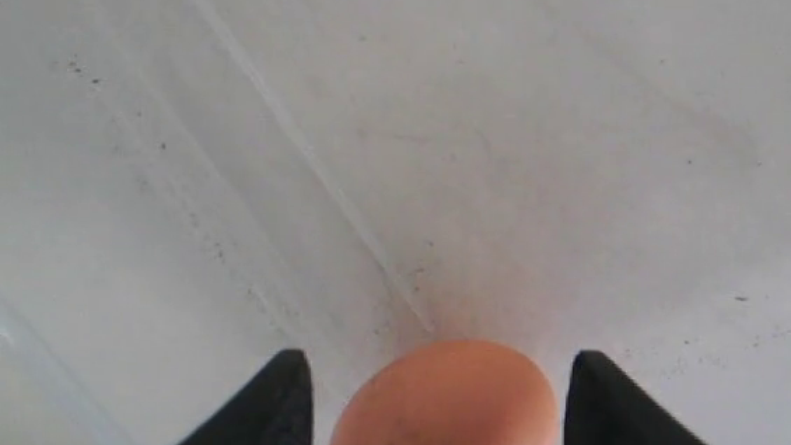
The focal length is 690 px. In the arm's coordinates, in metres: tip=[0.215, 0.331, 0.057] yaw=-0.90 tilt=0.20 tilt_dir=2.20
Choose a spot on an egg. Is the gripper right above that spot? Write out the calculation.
Egg: pixel (444, 441)
Going straight down, the gripper lands at: (484, 277)
Error right in the picture ~ -0.003 m
Error up in the picture ~ -0.020 m
Picture right, in the arm's axes = (cos(yaw), sin(yaw)) = (cos(-0.90), sin(-0.90)) = (0.622, -0.783)
Picture up, in the arm's axes = (-sin(yaw), cos(yaw)) = (0.783, 0.622)
Move = error right * picture right + error up * picture up = -0.003 * (0.622, -0.783) + (-0.020) * (0.783, 0.622) = (-0.018, -0.010) m
New position = tip + move = (0.215, 0.331) + (-0.018, -0.010) = (0.197, 0.321) m
Distance to move = sqrt((-0.018)**2 + (-0.010)**2) = 0.021 m
Lined up (within 0.02 m)? 0.021 >= 0.02, so no
